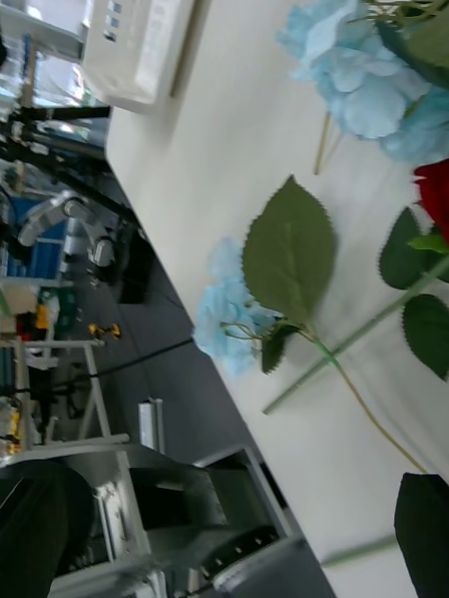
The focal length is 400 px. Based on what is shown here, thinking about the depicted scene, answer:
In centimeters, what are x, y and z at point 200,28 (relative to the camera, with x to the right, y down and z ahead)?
(-3.6, -41.4, 59.0)

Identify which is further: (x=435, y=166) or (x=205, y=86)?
(x=205, y=86)

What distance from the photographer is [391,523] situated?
29.3 cm

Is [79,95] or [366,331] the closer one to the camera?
[366,331]

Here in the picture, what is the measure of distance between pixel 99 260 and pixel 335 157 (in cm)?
285.2

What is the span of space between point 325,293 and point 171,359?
82.51 inches

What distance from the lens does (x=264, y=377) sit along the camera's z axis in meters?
0.43

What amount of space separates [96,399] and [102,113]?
258.6cm

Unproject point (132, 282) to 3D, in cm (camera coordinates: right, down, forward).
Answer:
(-64.8, -11.4, 278.3)

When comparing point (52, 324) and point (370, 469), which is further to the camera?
point (52, 324)

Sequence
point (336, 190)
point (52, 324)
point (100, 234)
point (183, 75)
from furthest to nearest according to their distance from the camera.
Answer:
point (52, 324) → point (100, 234) → point (183, 75) → point (336, 190)

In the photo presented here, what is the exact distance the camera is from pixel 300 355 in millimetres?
382

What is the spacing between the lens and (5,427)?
3.07m

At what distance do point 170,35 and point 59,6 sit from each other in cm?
443.6

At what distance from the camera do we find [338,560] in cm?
33.4

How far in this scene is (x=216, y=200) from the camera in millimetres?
528

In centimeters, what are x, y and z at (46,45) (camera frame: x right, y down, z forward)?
(-185.4, -264.5, 400.3)

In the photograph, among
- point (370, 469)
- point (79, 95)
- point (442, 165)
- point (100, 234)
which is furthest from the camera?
point (79, 95)

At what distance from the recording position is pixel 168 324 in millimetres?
2434

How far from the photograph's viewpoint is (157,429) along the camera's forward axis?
241.4cm

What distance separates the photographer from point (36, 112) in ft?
4.28

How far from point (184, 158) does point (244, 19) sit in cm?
20.6

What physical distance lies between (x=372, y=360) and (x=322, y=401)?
0.07 meters
